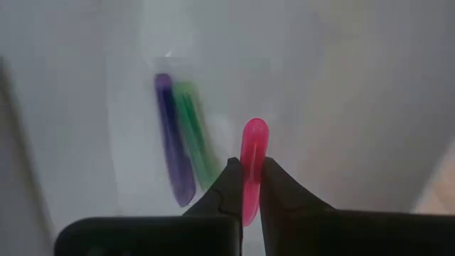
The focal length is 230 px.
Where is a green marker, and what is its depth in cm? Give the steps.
Pixel: (204, 161)
Opposite edges: (184, 138), (205, 131)
Apparent span = √((205 - 184)² + (138 - 131)²) = 22 px
Real span ≈ 1.3 cm
Distance from the camera = focal length × real span / apparent span = 230 × 1.3 / 22 = 13.6 cm
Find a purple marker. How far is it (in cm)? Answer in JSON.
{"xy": [179, 168], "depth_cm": 15.0}
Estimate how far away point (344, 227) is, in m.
0.04
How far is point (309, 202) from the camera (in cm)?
6.6
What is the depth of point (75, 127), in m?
0.14
